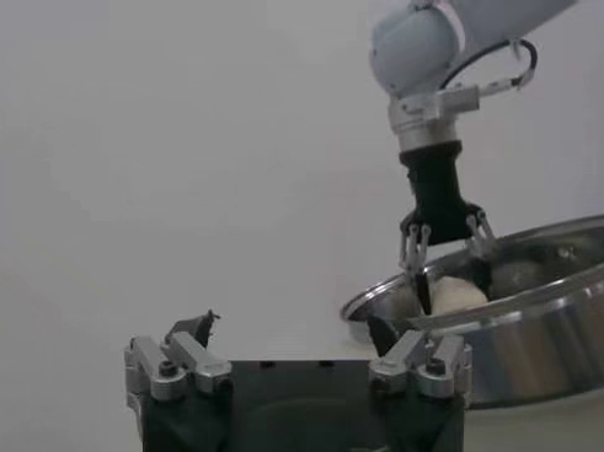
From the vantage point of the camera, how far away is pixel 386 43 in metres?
0.403

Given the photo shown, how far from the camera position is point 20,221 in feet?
1.928

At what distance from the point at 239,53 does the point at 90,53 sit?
0.786 feet

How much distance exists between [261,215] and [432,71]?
357mm

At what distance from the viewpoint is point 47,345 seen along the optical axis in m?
0.589

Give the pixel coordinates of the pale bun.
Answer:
[453, 294]

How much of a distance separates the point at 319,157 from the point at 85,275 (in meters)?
0.424

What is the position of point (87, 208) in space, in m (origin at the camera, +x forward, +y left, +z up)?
(0.610, 0.337, 0.028)

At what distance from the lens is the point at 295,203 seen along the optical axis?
681mm

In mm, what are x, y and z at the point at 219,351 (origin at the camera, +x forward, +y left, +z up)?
(641, 133, -203)

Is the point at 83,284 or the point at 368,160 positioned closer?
the point at 83,284

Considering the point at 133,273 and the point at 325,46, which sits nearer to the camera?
the point at 133,273

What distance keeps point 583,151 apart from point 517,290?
18.36 inches

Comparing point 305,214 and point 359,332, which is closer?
point 359,332

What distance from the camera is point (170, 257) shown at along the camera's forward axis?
0.633 m

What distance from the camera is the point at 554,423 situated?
279mm

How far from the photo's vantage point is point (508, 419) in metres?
0.284

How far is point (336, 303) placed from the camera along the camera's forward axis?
68.5 cm
